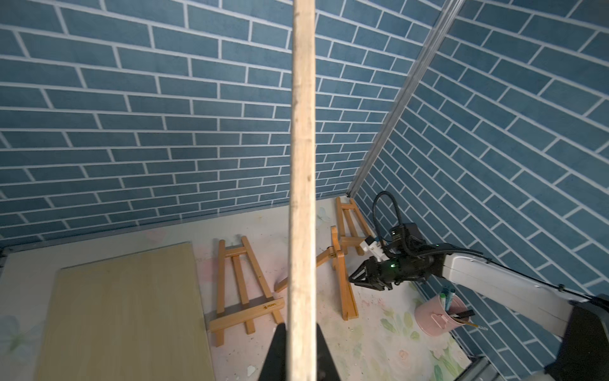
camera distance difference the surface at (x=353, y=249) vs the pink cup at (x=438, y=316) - 7.0in
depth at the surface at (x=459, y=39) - 25.1in
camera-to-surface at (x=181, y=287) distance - 22.4in
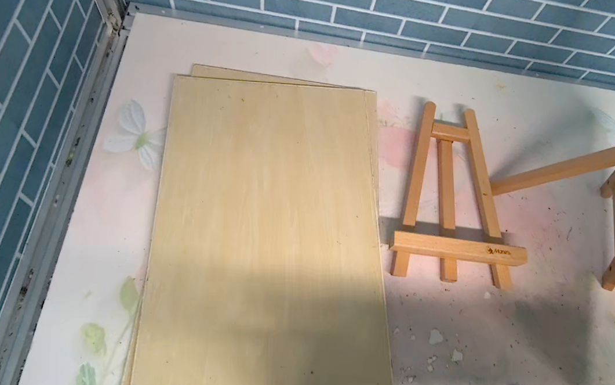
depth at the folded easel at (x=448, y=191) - 23.2in
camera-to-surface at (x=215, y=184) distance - 22.0in
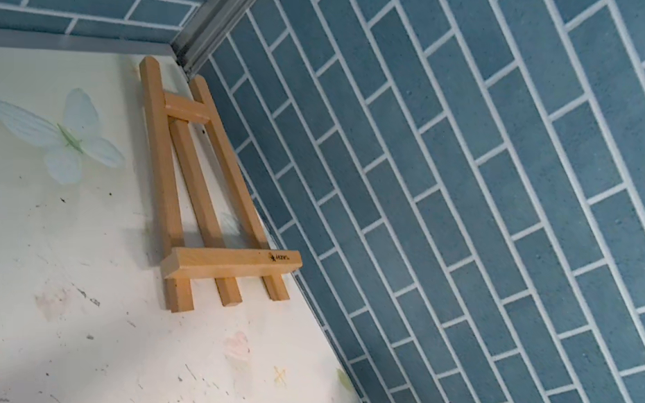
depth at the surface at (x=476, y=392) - 25.1in
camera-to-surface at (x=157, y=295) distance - 17.7in
